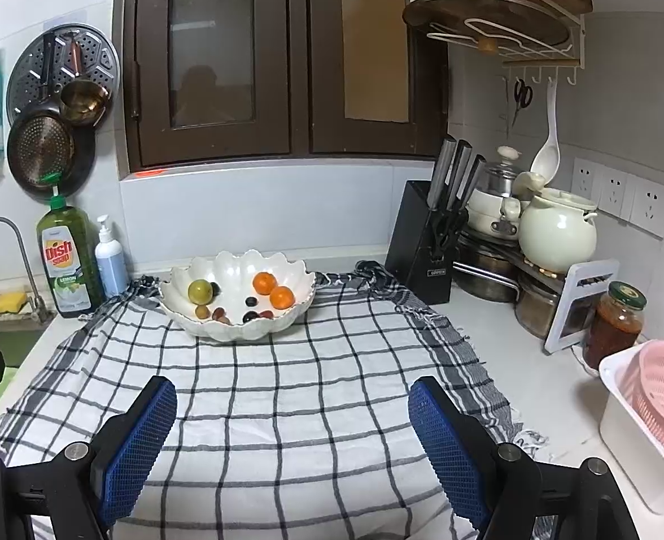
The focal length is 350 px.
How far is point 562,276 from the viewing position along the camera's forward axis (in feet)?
1.694

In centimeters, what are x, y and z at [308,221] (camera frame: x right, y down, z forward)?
(-5.1, -10.5, 76.0)

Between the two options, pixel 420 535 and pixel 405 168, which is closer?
pixel 420 535

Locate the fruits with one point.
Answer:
[266,282]

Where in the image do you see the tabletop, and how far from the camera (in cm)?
(531, 374), 48.7 cm

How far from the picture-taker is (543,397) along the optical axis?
43.5 cm

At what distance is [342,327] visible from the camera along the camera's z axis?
60.9 cm

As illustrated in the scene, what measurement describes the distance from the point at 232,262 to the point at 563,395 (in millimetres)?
681

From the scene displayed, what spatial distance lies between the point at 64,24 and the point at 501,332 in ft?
3.543

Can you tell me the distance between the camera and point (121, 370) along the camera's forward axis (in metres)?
0.455

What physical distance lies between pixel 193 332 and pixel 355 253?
42.4 centimetres

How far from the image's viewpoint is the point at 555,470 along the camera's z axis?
0.067 meters

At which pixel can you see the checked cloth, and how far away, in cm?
(288, 402), 43.3 cm

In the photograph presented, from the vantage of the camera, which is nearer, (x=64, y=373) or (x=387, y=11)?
(x=64, y=373)

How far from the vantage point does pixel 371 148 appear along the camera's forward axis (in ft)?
2.610

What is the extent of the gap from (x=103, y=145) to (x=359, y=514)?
76.0cm

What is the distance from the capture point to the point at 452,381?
47.7 centimetres

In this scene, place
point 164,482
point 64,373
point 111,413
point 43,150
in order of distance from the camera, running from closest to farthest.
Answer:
point 164,482 < point 111,413 < point 64,373 < point 43,150

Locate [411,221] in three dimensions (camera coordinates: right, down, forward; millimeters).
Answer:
(155, -93, 663)

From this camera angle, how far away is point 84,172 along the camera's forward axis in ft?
1.856

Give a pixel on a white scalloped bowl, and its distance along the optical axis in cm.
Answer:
[238,330], 49.8 cm

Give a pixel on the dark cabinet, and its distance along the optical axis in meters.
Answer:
(265, 29), 0.624 meters
